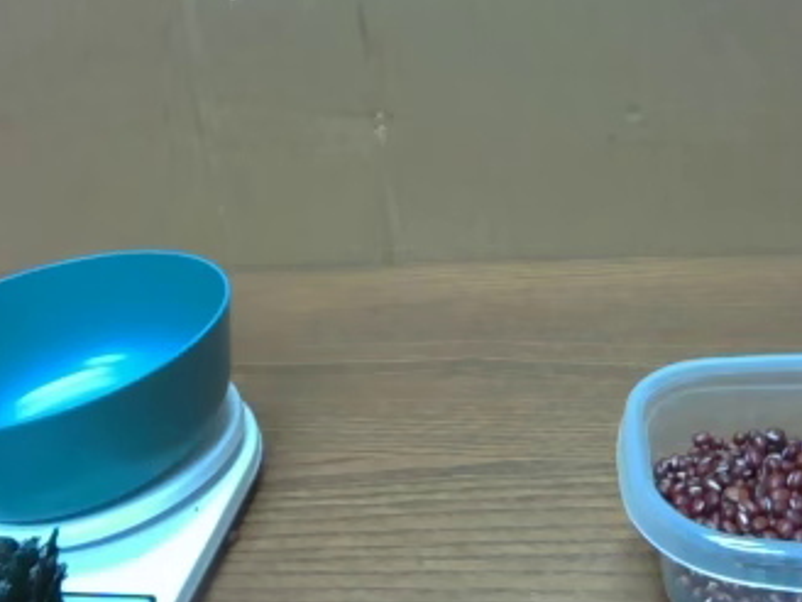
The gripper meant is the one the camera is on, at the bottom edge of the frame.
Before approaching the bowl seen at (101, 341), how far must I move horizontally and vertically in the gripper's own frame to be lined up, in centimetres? left by 19.6 cm, down by 14.0 cm
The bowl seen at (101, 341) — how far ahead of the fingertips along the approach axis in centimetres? 31.9 cm
